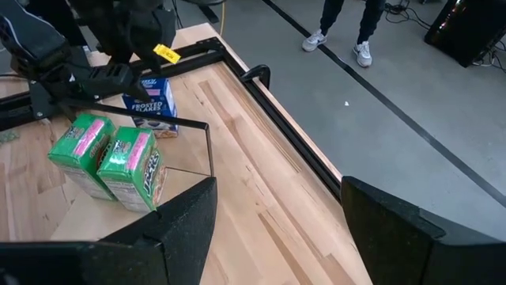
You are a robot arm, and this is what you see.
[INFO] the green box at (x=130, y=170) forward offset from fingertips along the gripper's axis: 17.1 cm.
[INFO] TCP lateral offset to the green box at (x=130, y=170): Left 15.8 cm.
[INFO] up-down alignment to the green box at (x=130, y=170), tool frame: Down 7.9 cm.
